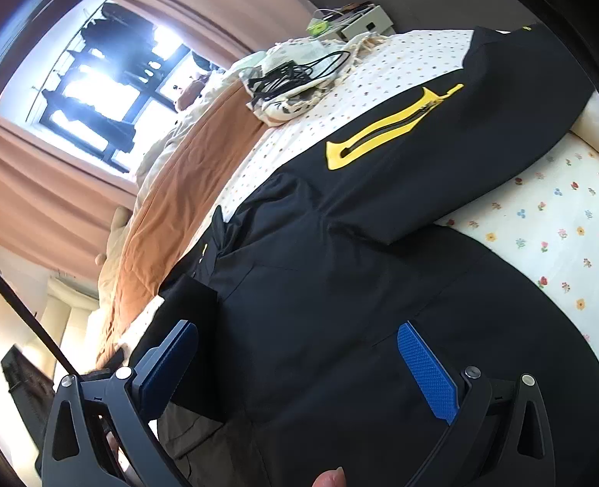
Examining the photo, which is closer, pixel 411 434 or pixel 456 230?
pixel 411 434

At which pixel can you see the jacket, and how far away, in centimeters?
(377, 282), 17.9 centimeters

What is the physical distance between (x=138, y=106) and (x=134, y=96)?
0.116 meters

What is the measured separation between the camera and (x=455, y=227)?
0.153m

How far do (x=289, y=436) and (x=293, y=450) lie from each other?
1.4 cm

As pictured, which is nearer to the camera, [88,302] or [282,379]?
[282,379]

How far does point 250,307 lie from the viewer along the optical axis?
0.261 metres

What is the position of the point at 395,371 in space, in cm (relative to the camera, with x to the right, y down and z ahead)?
(6.5, 8.5, 13.8)

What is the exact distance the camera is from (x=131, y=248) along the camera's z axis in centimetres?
56.4

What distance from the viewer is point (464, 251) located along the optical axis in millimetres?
141

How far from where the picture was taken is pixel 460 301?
13.1 cm

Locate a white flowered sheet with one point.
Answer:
(550, 232)

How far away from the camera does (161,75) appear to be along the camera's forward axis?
4.923 feet

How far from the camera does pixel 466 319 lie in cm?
12.2

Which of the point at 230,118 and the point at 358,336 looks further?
the point at 230,118

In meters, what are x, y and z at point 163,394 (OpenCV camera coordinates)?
(-0.049, 0.054, 0.066)

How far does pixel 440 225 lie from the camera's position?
0.533 ft

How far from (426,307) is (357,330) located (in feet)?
0.179

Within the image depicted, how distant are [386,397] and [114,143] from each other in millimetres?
1979
